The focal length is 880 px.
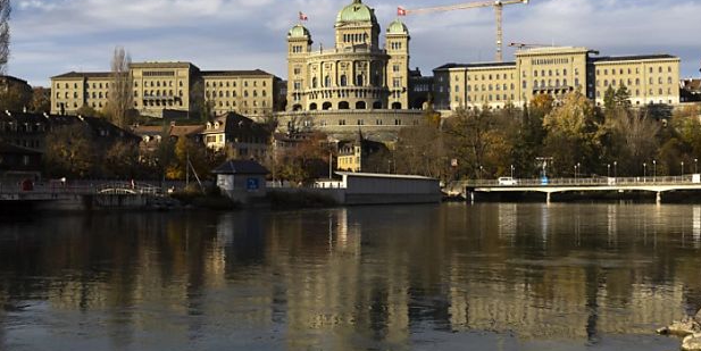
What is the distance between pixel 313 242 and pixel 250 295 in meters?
20.9

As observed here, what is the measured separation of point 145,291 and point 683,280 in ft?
57.6

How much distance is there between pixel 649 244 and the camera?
44563mm

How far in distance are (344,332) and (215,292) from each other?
7507mm

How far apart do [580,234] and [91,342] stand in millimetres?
39400

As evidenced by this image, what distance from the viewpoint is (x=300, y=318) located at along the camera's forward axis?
21.7 metres

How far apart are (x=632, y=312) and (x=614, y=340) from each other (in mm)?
3841

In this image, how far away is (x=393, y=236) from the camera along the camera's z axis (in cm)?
5128

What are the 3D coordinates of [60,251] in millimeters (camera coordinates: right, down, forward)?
(-13075, 3439, 40045)

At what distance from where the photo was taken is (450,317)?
21.8 meters

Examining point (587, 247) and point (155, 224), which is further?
point (155, 224)

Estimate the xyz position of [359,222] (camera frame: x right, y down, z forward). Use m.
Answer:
(0.70, 3.59, 67.94)

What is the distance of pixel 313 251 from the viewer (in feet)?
133

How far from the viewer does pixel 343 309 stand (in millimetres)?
23038

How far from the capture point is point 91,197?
78.6 meters

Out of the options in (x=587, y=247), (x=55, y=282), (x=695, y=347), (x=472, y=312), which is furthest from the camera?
(x=587, y=247)

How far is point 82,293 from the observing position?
2592 centimetres

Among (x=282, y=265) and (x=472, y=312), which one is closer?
(x=472, y=312)

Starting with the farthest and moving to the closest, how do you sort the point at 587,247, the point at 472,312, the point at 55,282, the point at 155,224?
the point at 155,224, the point at 587,247, the point at 55,282, the point at 472,312

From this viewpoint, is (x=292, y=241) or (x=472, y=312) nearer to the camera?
(x=472, y=312)

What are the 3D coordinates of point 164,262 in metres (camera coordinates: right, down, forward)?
(-7.39, 3.47, 35.15)

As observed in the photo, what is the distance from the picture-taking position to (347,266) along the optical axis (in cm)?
3382

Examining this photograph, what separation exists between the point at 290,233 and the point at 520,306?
3163cm
